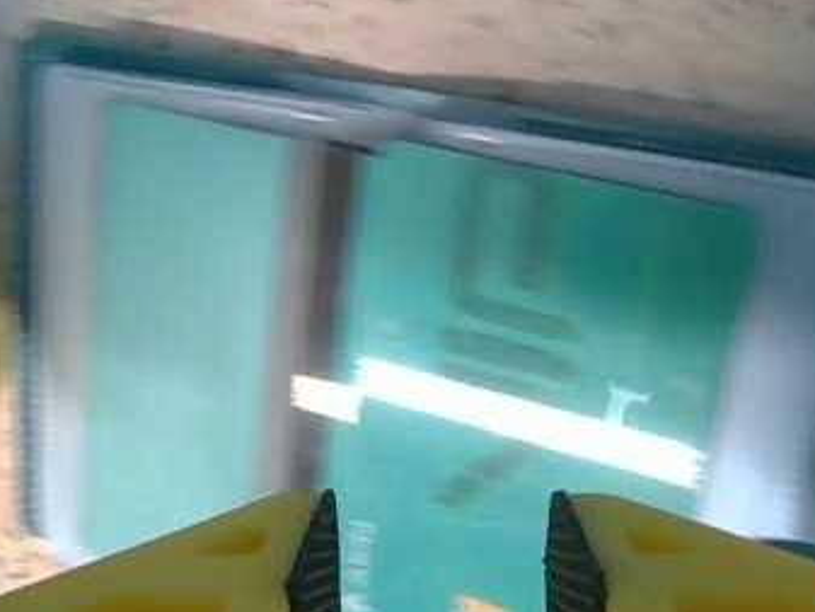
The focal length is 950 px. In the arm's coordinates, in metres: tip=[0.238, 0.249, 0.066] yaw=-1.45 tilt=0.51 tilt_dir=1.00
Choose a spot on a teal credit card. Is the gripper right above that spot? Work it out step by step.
Teal credit card: at (540, 318)
Going straight down, the gripper lands at: (574, 382)
Error right in the image ≈ -0.006 m
Error up in the image ≈ 0.009 m
Image right, in the arm's axes = (cos(yaw), sin(yaw)) = (cos(-1.45), sin(-1.45)) = (0.121, -0.993)
Image up, in the arm's axes = (-sin(yaw), cos(yaw)) = (0.993, 0.121)
Move = error right × image right + error up × image up = -0.006 × (0.121, -0.993) + 0.009 × (0.993, 0.121) = (0.008, 0.007) m
Goal = tip + move = (0.238, 0.249) + (0.008, 0.007) = (0.246, 0.256) m
Length of the move = √(0.008² + 0.007²) = 0.011 m
Lined up (within 0.02 m)? 0.011 < 0.02, so yes
